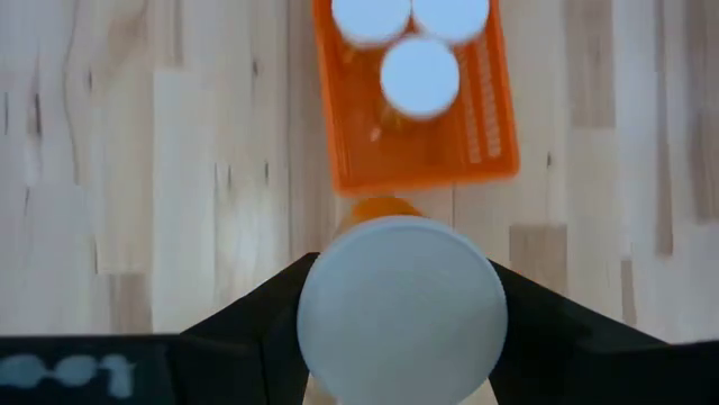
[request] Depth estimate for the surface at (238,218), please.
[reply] 10.4 inches
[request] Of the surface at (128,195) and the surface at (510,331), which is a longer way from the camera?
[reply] The surface at (128,195)
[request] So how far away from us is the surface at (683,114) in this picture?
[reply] 11.4 inches
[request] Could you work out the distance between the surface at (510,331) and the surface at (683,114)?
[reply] 12.9 inches
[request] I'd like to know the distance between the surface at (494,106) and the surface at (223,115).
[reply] 7.5 inches
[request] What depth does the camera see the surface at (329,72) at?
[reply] 8.6 inches
